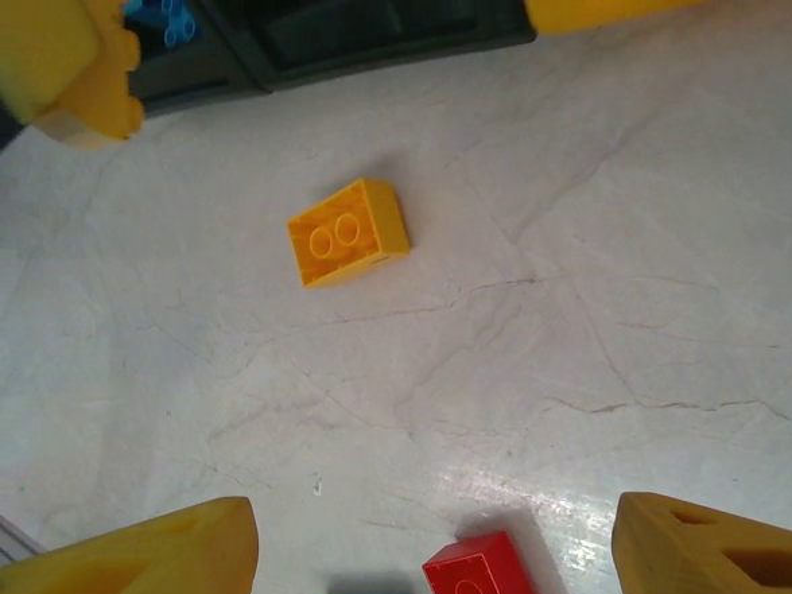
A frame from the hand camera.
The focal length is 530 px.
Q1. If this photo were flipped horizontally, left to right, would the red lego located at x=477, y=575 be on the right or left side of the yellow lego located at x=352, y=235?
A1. left

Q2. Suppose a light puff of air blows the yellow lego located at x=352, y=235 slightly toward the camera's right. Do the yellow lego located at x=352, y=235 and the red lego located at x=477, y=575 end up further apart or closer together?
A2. closer together

